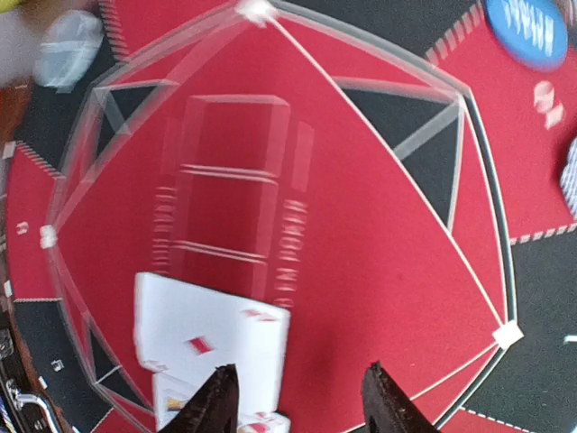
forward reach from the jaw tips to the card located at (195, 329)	4.5 cm
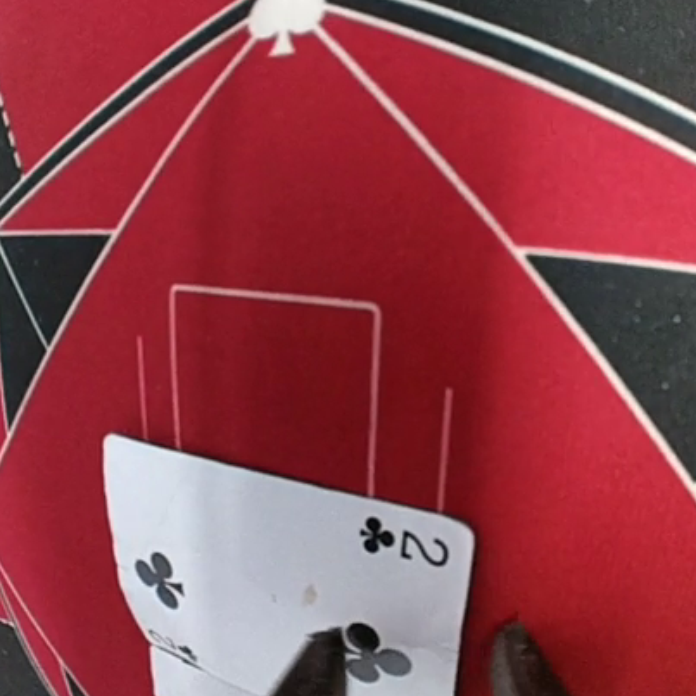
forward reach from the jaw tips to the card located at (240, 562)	2.0 cm
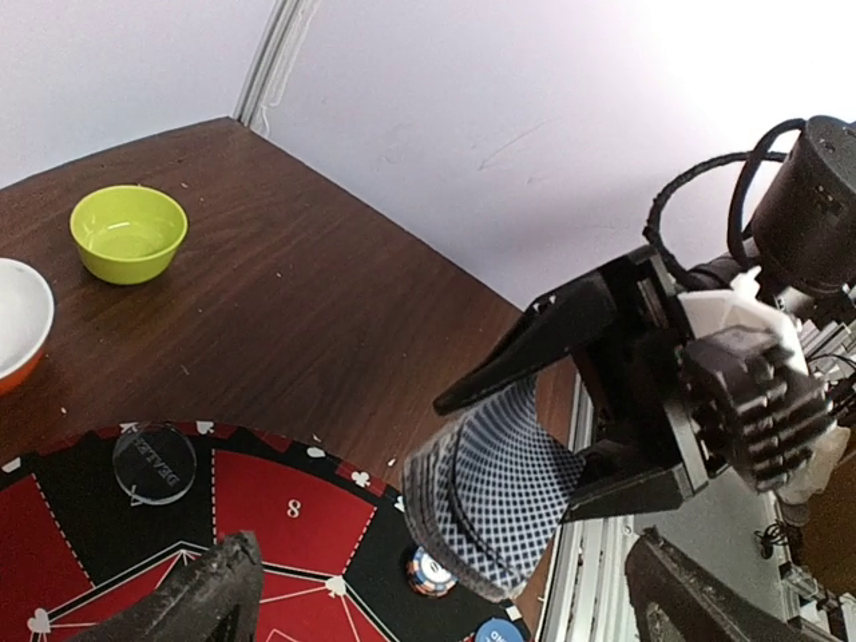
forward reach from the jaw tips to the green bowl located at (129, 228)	30.5 cm
